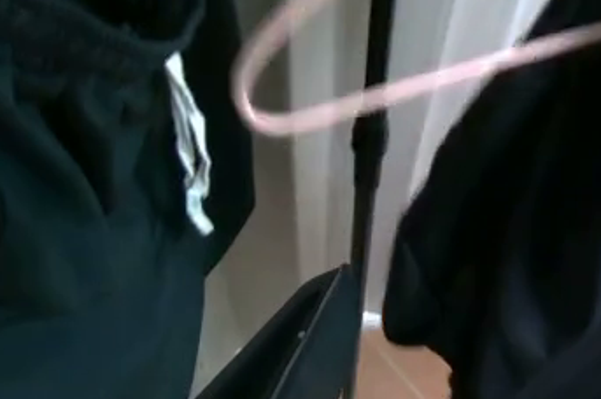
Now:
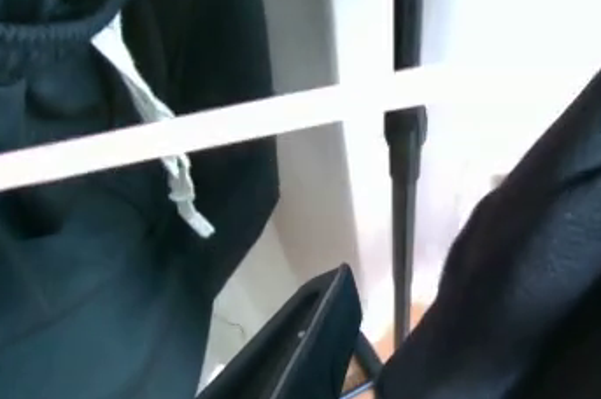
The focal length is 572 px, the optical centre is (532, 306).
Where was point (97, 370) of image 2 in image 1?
[126, 343]
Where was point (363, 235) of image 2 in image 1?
[296, 256]
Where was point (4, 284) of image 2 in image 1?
[84, 251]
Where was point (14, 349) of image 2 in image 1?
[84, 310]
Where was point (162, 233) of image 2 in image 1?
[167, 228]
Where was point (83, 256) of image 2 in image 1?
[122, 238]
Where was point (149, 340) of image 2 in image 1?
[158, 324]
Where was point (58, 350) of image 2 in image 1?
[106, 319]
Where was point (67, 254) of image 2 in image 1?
[114, 235]
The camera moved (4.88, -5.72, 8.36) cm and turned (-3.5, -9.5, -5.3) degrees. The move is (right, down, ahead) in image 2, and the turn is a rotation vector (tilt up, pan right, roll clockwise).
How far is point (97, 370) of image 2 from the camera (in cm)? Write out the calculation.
In image 1: (126, 343)
Lens distortion: too large to triangulate
Estimated depth ≈ 32.3 cm
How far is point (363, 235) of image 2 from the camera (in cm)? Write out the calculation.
In image 1: (296, 256)
Lens distortion: small
Corrected for the turn = (296, 256) rotated by (3.5, 9.5, 5.3) degrees = (406, 208)
Parallax in x = 406 - 363 = 43 px
Pixels from centre = 406 - 532 = -126 px
Depth = (focal length · move right - pixels from centre · move ahead) / parallax = (572 · 4.88 - (-126) · 8.36) / 43 = (2791.36 - (-1053.36)) / 43 = 3844.72 / 43 = 89.4 cm
